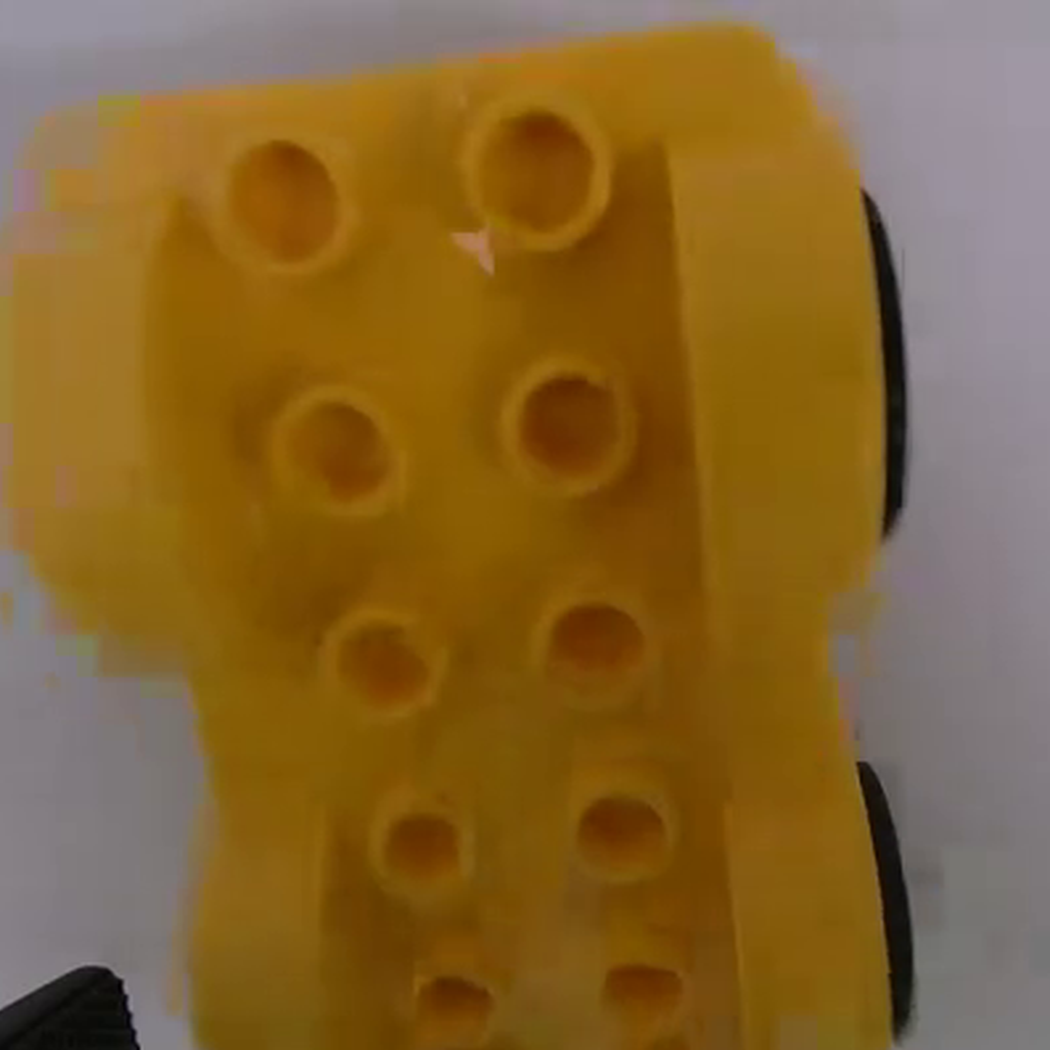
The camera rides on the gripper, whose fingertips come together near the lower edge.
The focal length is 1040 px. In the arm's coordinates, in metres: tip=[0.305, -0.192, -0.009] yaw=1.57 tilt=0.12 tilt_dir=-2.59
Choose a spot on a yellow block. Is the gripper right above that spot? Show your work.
Yellow block: pixel (427, 408)
Where the gripper would land: (633, 1019)
Offset right in the image ≈ -0.014 m
Offset up in the image ≈ 0.056 m
Image right, in the arm's axes = (cos(yaw), sin(yaw)) = (cos(1.57), sin(1.57)) = (0.001, 1.000)
Image up, in the arm's axes = (-sin(yaw), cos(yaw)) = (-1.000, 0.001)
Move = offset right * image right + offset up * image up = -0.014 * (0.001, 1.000) + 0.056 * (-1.000, 0.001) = (-0.056, -0.014) m
Goal = tip + move = (0.305, -0.192) + (-0.056, -0.014) = (0.249, -0.206) m
Length of the move = sqrt((-0.056)^2 + (-0.014)^2) = 0.058 m
Lined up (within 0.02 m)? 0.058 >= 0.02, so no
